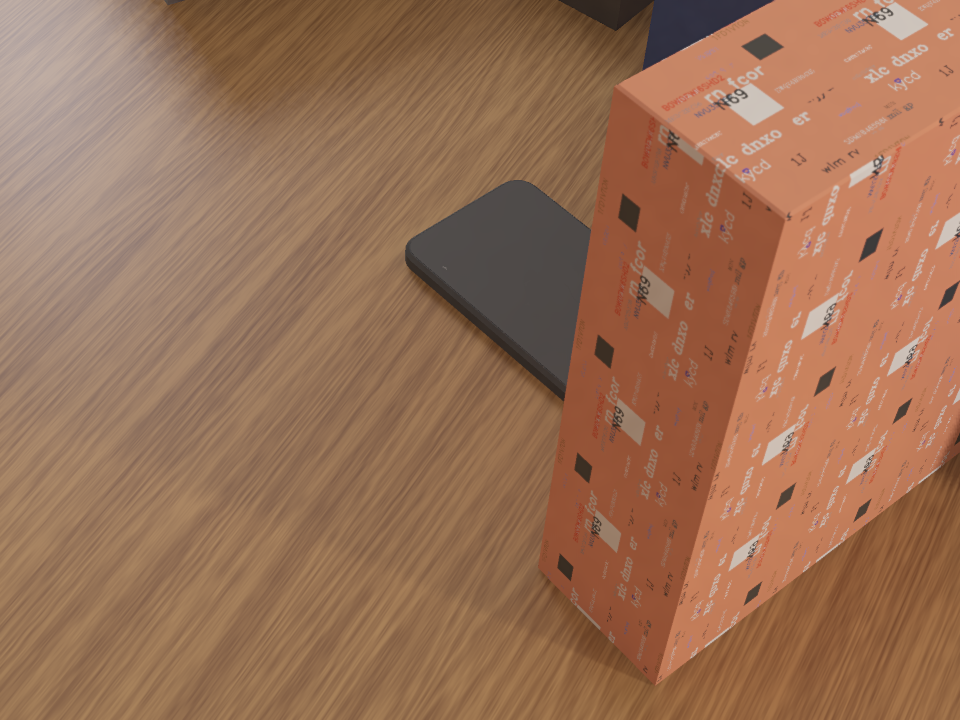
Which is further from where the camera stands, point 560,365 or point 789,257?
point 560,365

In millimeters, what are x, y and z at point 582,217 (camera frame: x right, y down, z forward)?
(43, -60, 711)

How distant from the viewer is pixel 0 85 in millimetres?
741

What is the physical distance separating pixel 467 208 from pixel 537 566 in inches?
6.74

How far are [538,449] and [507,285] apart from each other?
7.6cm

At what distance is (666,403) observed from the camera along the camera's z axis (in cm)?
47.9

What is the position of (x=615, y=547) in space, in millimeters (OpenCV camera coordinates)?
(43, 60, 543)

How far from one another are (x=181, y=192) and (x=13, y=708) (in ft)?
0.795

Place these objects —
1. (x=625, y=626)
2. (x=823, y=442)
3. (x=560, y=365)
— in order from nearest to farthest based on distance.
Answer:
(x=823, y=442), (x=625, y=626), (x=560, y=365)

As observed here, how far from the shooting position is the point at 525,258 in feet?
2.236

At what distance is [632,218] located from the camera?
1.473 ft

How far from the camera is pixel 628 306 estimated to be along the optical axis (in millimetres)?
471

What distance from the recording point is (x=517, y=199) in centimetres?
70.3

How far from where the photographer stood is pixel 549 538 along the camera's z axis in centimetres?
57.7

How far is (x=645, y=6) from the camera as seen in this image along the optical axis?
80.3 cm

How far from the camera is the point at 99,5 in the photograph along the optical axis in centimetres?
78.1

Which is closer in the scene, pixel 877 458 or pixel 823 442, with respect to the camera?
pixel 823 442

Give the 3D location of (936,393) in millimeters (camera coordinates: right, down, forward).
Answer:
(154, 11, 572)

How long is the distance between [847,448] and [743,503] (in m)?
0.054

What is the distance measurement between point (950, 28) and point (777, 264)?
9.1cm

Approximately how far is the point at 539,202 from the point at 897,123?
29.0 centimetres

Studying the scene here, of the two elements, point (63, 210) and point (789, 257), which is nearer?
point (789, 257)

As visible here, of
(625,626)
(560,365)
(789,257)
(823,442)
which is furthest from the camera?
(560,365)
